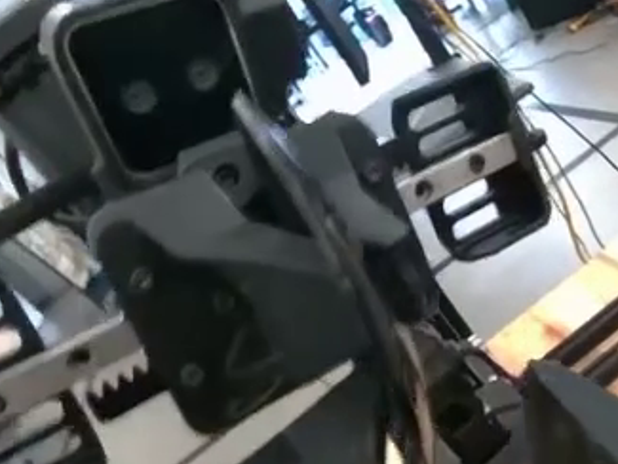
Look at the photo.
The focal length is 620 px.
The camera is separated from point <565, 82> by 3658 mm.
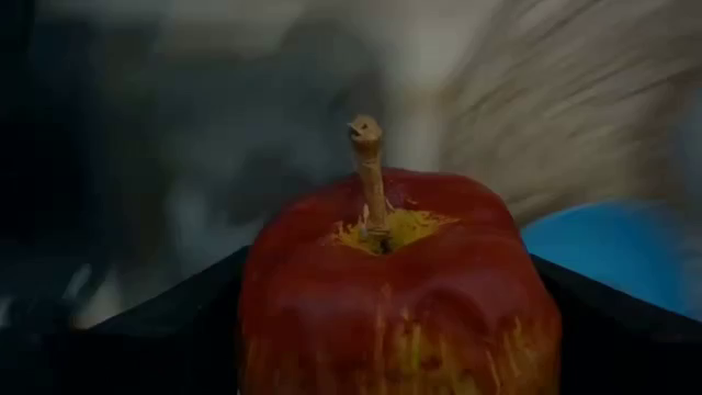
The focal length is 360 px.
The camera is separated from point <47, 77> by 186 mm.
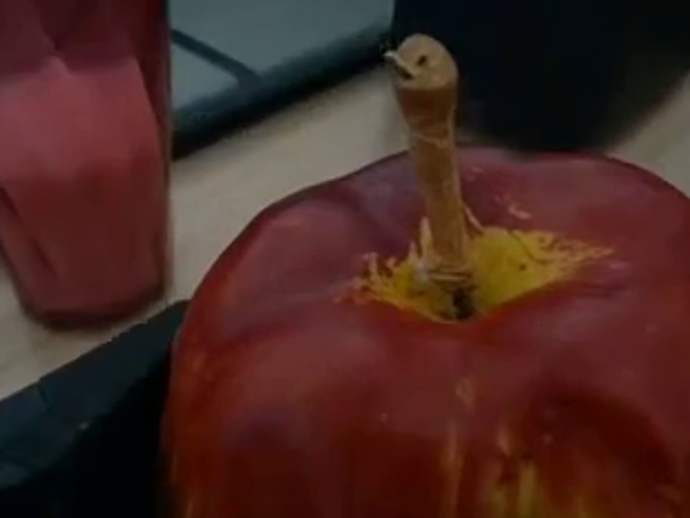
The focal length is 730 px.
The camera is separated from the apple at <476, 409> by 61 mm.
